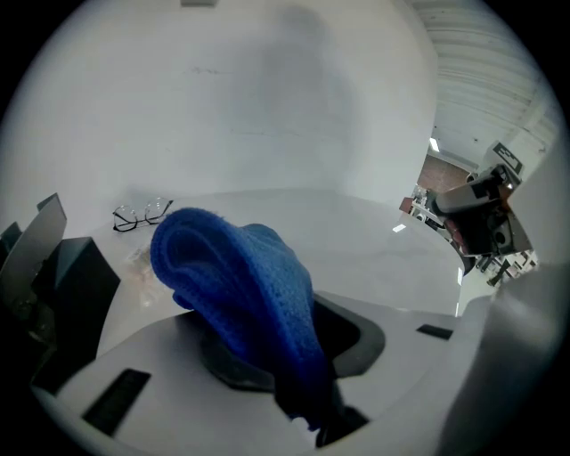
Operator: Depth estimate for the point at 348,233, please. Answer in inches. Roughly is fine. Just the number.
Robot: 10
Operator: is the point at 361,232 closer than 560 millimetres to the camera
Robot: Yes.
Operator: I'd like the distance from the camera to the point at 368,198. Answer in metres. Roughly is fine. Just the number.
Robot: 0.71
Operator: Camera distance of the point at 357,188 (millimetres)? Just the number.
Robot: 612
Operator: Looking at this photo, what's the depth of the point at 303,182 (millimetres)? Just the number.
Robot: 451
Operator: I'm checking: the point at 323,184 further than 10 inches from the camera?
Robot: Yes.
